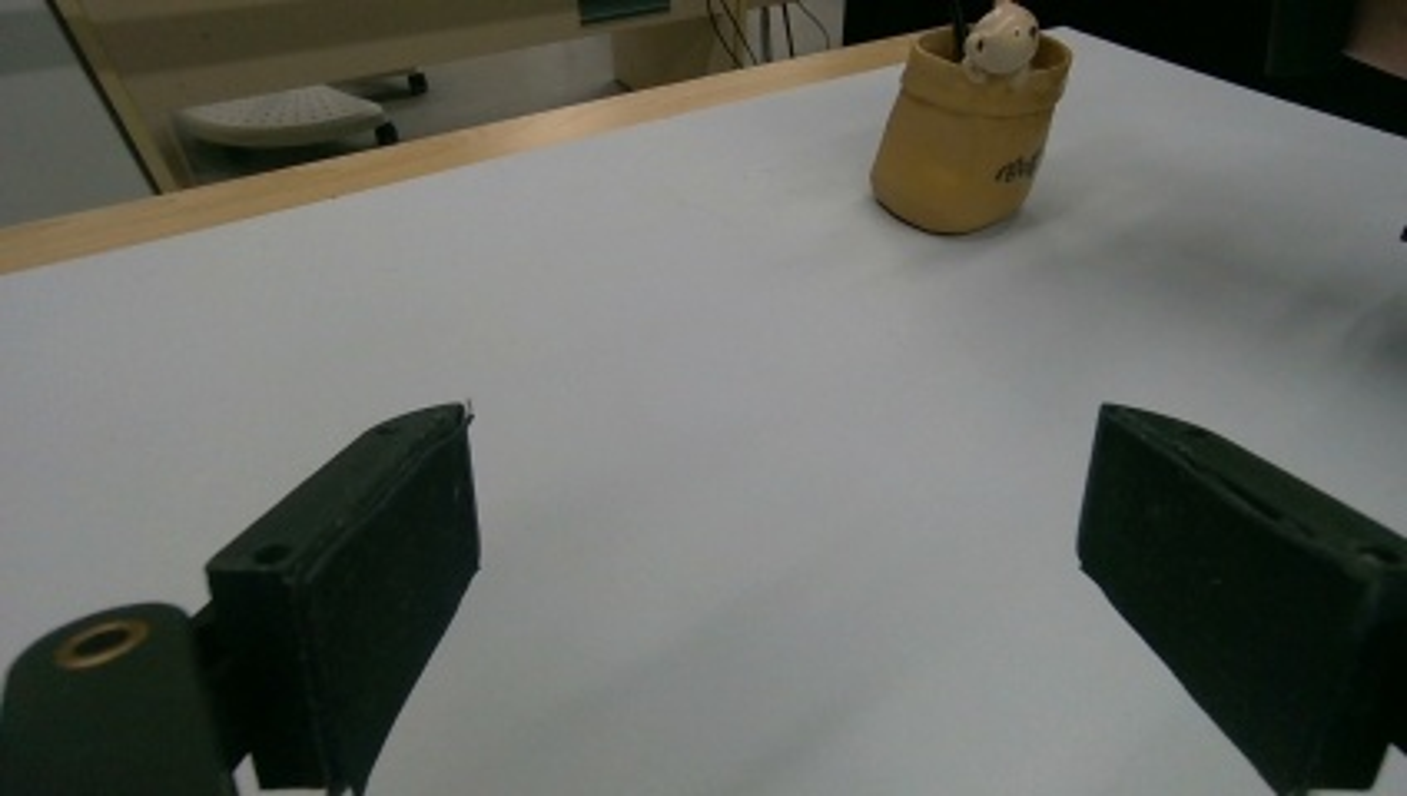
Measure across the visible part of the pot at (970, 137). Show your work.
Actual size ≈ 7.5 cm
Opposite edges: (893, 102), (1044, 151)
Size in the image = √((1044 − 893)² + (151 − 102)²) = 159 px
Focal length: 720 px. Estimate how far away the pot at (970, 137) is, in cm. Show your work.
Distance from the camera = focal length × actual size ÷ size in the image = 720 × 7.5 ÷ 159 = 34.0 cm
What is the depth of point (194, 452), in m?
0.24
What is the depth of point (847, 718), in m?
0.18
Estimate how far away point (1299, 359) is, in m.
0.29
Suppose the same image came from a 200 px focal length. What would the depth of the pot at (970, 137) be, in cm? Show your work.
Distance from the camera = focal length × actual size ÷ size in the image = 200 × 7.5 ÷ 159 = 9.4 cm
